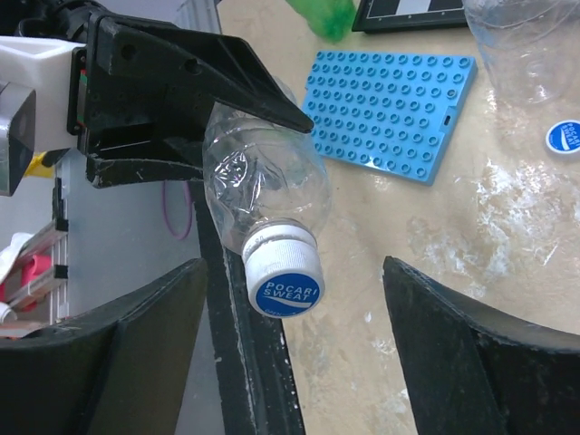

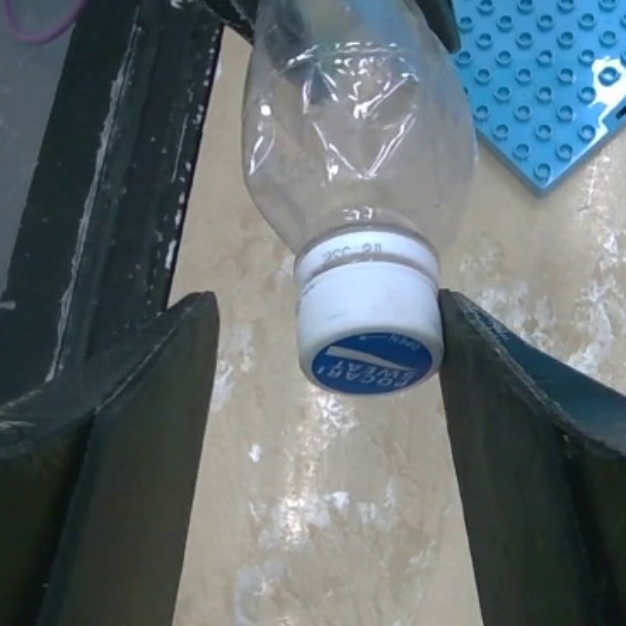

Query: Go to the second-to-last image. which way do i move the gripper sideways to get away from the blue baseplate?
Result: left
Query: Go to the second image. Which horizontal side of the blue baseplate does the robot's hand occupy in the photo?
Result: left
